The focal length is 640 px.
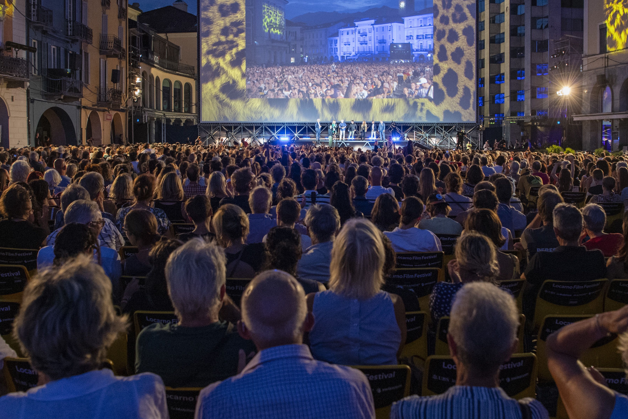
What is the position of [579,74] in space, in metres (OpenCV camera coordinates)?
(15.48, -7.84, 36.28)

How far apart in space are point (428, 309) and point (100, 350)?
3.00m

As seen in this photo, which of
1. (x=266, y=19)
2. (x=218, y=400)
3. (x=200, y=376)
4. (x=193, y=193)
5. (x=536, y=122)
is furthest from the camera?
(x=536, y=122)

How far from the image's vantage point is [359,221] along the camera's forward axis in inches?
146

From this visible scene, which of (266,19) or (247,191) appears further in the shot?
(266,19)

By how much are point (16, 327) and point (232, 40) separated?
30.4 metres

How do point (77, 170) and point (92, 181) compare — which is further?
point (77, 170)

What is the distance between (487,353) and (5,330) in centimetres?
343

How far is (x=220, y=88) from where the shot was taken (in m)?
31.6

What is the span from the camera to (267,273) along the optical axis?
2452mm

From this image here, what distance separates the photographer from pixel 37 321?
226cm

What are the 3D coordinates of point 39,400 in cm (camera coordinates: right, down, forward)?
(-88, 61, 216)

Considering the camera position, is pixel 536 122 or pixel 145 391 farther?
pixel 536 122

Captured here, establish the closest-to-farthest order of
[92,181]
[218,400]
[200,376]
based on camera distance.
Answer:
[218,400] < [200,376] < [92,181]

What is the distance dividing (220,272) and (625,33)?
113ft

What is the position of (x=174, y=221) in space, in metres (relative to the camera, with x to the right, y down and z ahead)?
(-1.64, 0.13, 7.72)

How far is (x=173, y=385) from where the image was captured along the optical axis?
301 cm

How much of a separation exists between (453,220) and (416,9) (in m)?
26.8

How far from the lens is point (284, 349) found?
2248 mm

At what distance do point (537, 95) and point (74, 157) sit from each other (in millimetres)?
46843

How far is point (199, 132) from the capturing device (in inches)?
1311

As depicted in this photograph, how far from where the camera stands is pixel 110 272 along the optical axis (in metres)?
4.92

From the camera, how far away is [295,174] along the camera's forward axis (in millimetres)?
12723
